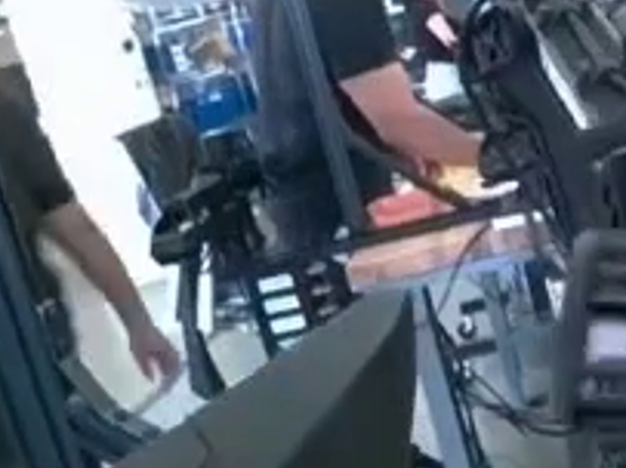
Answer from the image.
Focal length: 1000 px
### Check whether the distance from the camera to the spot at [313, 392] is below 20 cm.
yes

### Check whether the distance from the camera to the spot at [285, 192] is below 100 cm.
no

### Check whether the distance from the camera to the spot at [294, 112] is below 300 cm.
yes

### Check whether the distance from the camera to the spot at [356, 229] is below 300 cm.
yes

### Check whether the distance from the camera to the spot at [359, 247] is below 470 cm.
yes

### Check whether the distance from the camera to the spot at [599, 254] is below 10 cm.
no

